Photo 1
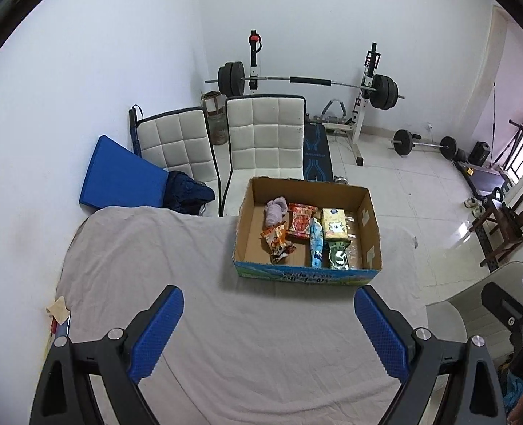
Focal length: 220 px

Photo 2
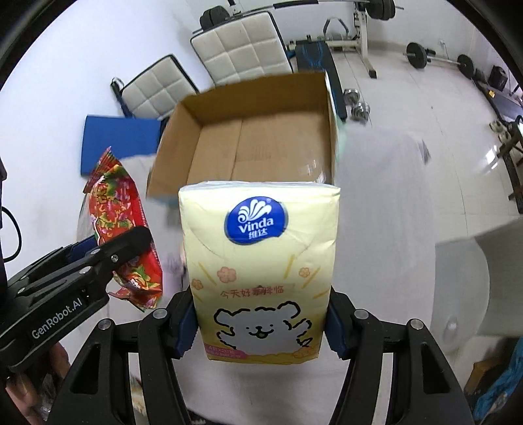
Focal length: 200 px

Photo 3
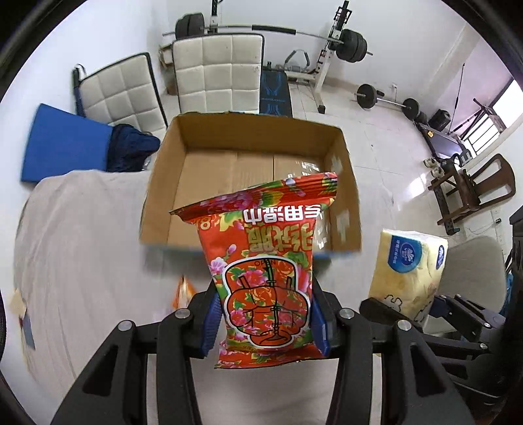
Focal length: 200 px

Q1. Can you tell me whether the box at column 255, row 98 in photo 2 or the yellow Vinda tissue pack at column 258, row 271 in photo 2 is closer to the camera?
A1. the yellow Vinda tissue pack

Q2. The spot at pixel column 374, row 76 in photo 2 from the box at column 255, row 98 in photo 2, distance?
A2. 1419 mm

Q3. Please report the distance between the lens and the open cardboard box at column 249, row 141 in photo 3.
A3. 361 mm

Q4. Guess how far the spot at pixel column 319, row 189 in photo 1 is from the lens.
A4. 572 mm

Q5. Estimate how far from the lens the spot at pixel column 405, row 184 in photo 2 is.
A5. 277 mm

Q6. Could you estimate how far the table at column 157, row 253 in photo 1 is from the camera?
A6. 552 mm

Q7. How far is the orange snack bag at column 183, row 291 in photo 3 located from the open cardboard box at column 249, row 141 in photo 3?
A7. 296 mm

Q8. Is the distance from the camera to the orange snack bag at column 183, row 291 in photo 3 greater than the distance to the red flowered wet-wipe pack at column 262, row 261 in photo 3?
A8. yes

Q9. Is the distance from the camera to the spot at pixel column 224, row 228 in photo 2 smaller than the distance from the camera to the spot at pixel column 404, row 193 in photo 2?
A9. yes

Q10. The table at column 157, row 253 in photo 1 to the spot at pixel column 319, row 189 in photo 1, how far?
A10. 467 mm

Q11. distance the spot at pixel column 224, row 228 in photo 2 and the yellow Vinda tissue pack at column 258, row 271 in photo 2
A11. 22 mm

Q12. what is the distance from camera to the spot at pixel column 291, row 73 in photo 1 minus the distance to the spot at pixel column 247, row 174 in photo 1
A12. 513 mm

